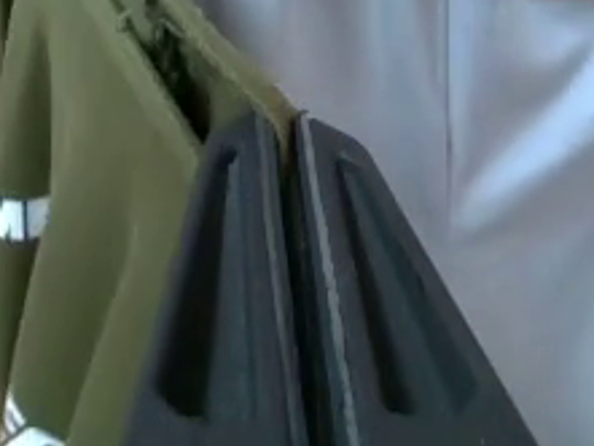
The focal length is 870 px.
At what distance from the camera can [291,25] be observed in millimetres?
421

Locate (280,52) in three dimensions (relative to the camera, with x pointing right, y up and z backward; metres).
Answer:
(-0.008, 0.084, -0.430)

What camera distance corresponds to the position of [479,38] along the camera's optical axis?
18.97 inches

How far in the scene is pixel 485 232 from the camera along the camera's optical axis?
21.97 inches

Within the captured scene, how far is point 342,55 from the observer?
444 mm

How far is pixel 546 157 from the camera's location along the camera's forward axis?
0.531 meters

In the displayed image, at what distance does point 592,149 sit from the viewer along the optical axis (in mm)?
536

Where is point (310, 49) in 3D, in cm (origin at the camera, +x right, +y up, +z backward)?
(0.6, 8.6, -43.4)

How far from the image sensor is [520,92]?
19.90 inches

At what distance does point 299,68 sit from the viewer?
1.439 ft

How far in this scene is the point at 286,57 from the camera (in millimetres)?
433
